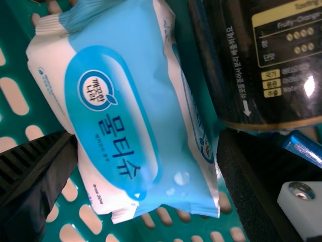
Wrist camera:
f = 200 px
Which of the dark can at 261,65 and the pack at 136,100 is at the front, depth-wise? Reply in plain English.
I'd say the dark can.

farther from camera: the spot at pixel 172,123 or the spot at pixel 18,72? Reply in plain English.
The spot at pixel 18,72, I'd say.

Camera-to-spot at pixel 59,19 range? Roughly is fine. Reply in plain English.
Somewhere near 11 cm.

